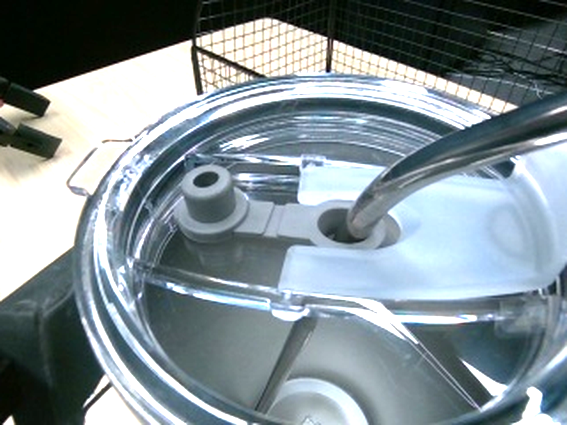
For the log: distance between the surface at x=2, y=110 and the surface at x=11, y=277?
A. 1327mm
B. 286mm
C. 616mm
B. 286mm

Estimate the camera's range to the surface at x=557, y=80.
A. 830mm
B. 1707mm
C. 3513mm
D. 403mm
B. 1707mm

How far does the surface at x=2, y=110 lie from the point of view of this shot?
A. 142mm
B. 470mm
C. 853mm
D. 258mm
B. 470mm

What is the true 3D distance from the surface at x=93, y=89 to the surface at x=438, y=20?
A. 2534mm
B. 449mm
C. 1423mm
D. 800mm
C. 1423mm

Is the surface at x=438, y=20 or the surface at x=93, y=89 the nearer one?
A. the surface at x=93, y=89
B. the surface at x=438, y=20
A. the surface at x=93, y=89

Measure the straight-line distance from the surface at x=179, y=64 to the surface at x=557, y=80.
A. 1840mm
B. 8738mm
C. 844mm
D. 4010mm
A. 1840mm

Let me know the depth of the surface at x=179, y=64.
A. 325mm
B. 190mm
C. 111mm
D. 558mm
D. 558mm

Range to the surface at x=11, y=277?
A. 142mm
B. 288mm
B. 288mm

